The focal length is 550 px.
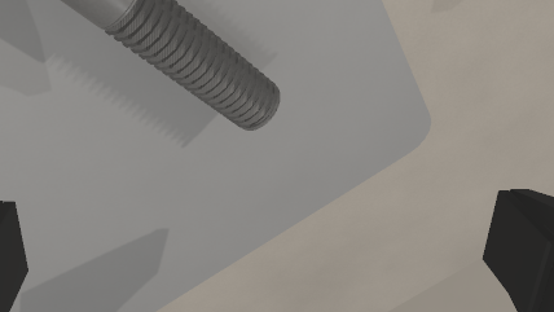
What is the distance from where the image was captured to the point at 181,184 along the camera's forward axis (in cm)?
18.2

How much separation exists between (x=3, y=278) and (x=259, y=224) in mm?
120

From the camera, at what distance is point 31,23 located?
12.9 centimetres

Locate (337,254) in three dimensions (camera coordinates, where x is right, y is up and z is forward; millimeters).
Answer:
(26, -43, 244)

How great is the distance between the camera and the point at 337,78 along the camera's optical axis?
0.176 metres

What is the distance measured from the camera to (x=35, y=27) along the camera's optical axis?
0.130 meters

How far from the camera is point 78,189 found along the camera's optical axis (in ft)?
0.551

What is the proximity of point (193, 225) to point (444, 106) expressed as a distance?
10.0 centimetres

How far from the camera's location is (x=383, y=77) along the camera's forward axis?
0.183 metres

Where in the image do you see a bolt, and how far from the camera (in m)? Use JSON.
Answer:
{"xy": [119, 5], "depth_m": 0.113}

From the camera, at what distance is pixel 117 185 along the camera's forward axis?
0.173 meters

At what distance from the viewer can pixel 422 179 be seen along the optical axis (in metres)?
0.229

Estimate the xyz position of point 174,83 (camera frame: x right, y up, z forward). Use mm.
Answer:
(-29, 21, 155)
